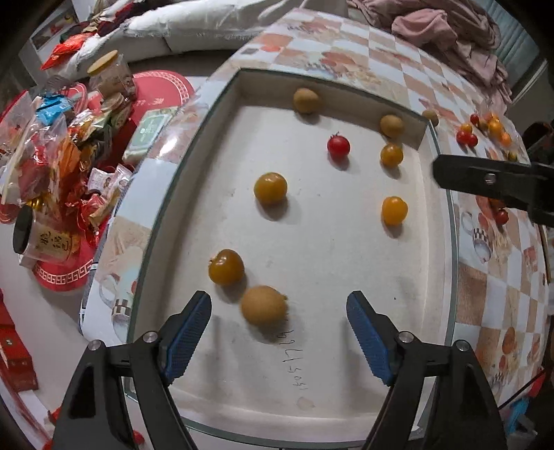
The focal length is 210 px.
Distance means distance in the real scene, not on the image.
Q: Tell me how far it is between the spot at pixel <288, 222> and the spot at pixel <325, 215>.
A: 1.1in
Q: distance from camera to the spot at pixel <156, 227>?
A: 4.5in
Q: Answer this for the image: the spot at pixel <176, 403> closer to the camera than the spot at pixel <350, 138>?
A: Yes
